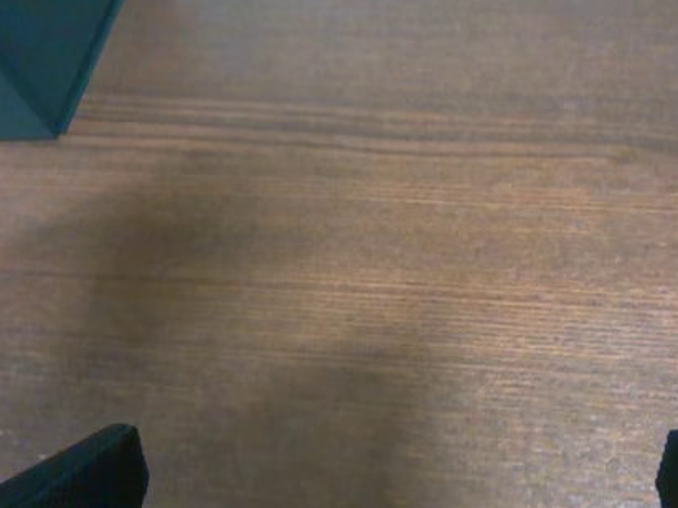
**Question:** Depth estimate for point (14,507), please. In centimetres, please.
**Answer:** 7.0 centimetres

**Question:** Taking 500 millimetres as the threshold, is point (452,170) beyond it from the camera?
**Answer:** No

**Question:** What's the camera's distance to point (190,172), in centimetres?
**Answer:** 25.7 centimetres

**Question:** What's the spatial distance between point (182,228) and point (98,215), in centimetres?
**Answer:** 4.0 centimetres

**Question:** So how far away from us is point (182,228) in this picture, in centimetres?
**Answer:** 24.0 centimetres

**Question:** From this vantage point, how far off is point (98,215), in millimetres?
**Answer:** 250 millimetres

